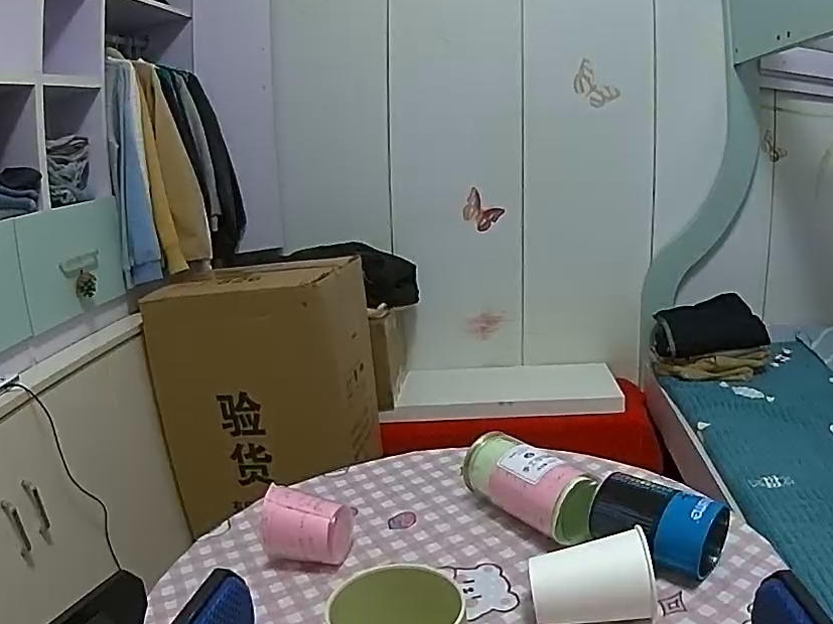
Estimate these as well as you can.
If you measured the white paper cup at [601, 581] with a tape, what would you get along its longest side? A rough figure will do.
Approximately 0.09 meters.
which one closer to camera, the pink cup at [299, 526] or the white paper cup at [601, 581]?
The white paper cup.
